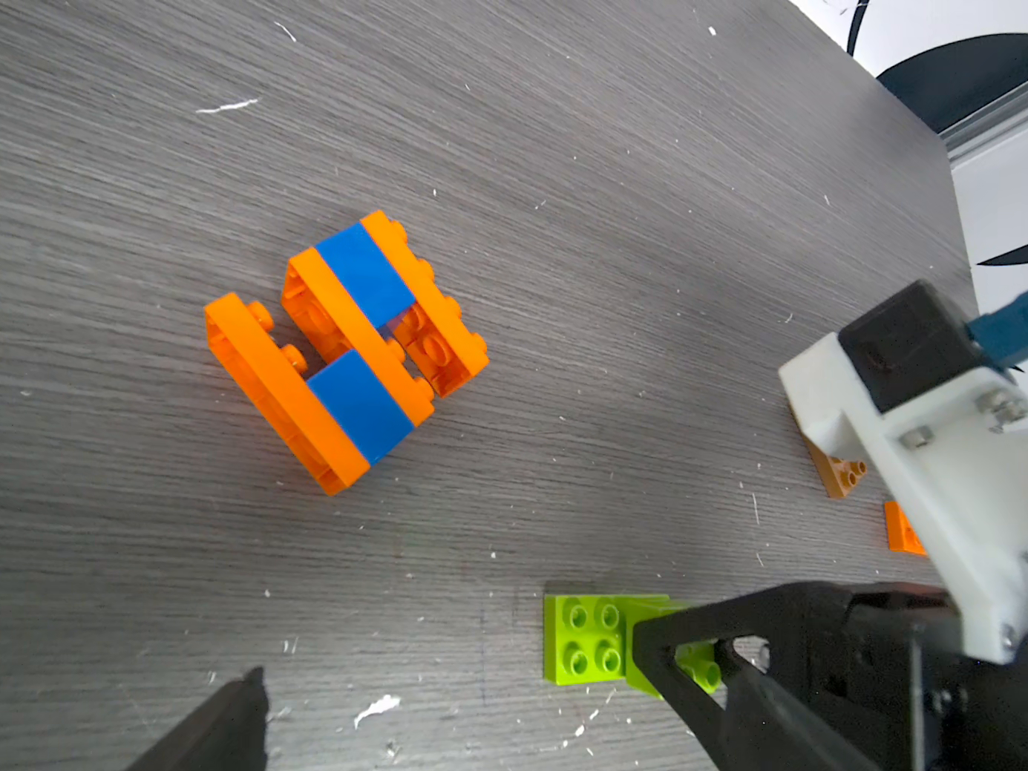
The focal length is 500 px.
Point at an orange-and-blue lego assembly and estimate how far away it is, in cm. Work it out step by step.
Location: (364, 301)
Edge pixels: (288, 265), (415, 426)
Size in the image = sqrt((415 - 288)^2 + (426 - 265)^2) = 205 px
Actual size: about 6.3 cm
Depth = focal length * actual size / size in the image = 500 * 6.3 / 205 = 15.4 cm
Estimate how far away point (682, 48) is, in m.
0.35
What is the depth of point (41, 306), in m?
0.15
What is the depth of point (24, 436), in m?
0.14
